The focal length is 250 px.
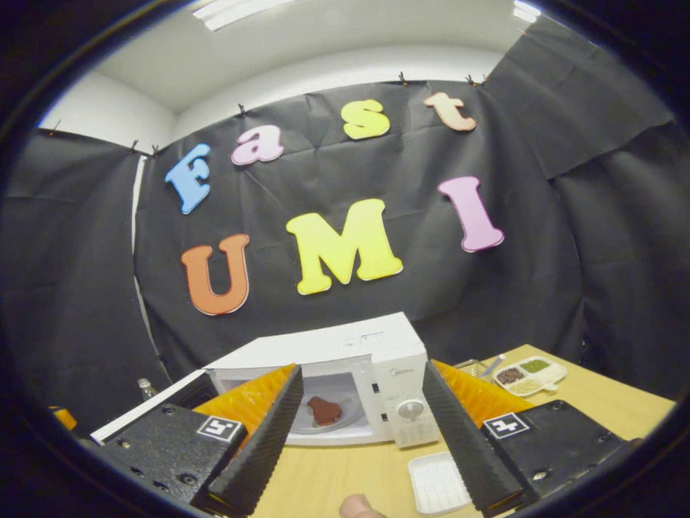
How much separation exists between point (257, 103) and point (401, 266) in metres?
1.160

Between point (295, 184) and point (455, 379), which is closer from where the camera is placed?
point (455, 379)

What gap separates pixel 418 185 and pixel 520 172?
46.4cm

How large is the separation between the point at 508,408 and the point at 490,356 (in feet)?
2.718

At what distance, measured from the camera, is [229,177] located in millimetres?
858

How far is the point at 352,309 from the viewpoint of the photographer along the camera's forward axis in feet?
2.563

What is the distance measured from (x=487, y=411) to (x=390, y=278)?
709 millimetres

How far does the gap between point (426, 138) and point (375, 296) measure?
716mm

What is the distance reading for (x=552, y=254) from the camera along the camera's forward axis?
0.676 meters

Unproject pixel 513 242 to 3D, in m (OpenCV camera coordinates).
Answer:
(0.601, -0.073, 0.717)

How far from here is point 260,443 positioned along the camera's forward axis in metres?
0.061

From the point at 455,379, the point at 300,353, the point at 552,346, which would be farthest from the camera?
the point at 552,346

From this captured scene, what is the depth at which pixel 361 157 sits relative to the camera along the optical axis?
2.774 ft

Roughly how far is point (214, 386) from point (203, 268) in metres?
0.556

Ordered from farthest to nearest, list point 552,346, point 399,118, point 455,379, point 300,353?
1. point 399,118
2. point 552,346
3. point 300,353
4. point 455,379

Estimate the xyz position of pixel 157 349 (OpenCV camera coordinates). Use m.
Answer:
(-0.775, 0.402, 0.706)

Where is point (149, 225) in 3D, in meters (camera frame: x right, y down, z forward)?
(-0.836, -0.175, 0.777)

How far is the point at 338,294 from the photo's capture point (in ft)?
2.611

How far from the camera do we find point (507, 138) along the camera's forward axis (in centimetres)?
75.9

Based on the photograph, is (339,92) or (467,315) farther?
(339,92)

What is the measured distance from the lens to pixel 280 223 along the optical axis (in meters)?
0.854

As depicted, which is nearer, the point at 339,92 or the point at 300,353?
the point at 300,353

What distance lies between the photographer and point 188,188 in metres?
0.836
